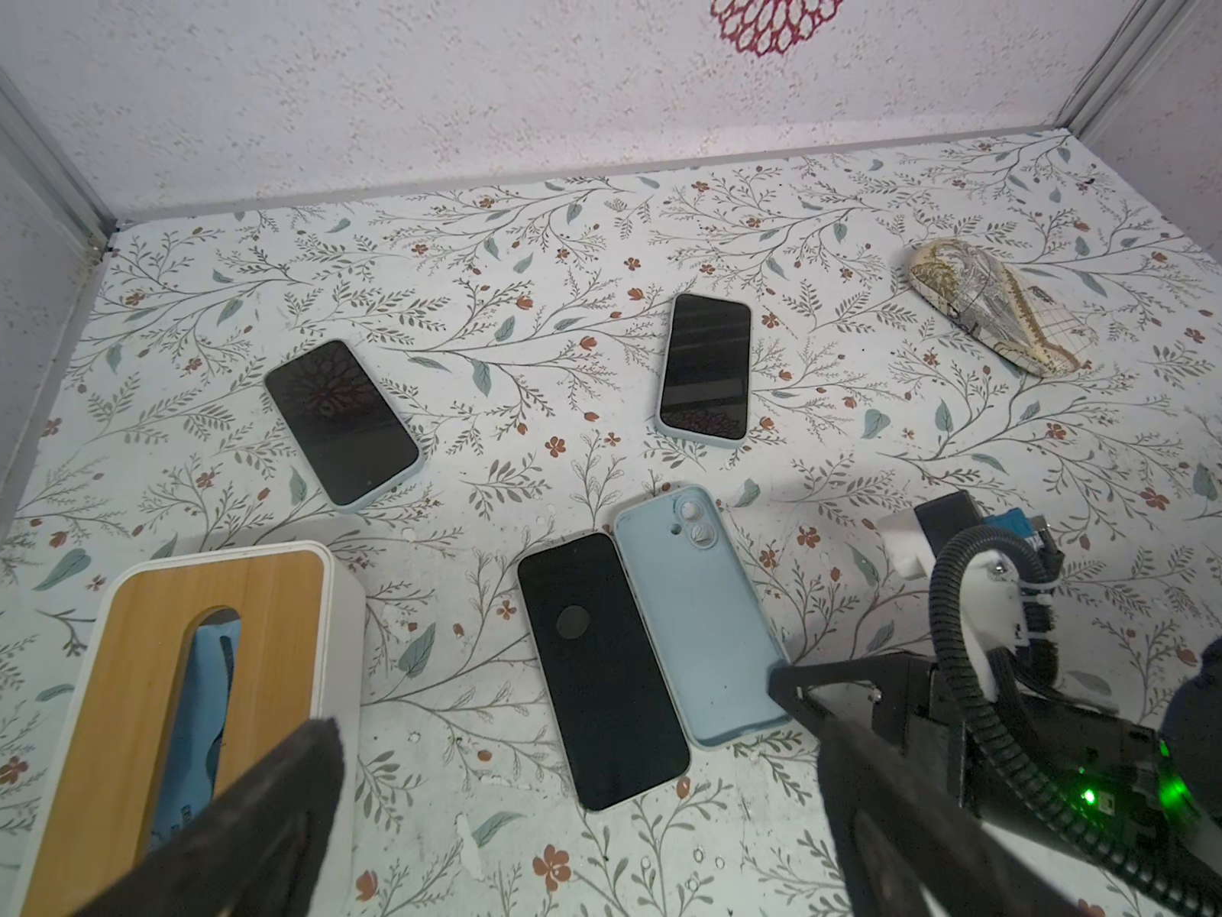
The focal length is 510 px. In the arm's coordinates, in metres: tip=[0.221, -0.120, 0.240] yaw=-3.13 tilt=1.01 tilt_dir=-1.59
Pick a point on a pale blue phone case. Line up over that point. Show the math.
Pale blue phone case: pixel (717, 651)
Going straight down, the gripper lands at: (572, 771)
Error right in the picture ≈ 0.092 m
Error up in the picture ≈ 0.062 m
Picture right, in the arm's axes = (cos(yaw), sin(yaw)) = (cos(-3.13), sin(-3.13)) = (-1.000, -0.012)
Picture up, in the arm's axes = (-sin(yaw), cos(yaw)) = (0.012, -1.000)
Move = error right × picture right + error up × picture up = 0.092 × (-1.000, -0.012) + 0.062 × (0.012, -1.000) = (-0.091, -0.063) m
Goal = tip + move = (0.221, -0.120) + (-0.091, -0.063) = (0.130, -0.183) m
Distance to move = √((-0.091)² + (-0.063)²) = 0.111 m
Lined up already (within 0.02 m)? 0.111 ≥ 0.02, so no
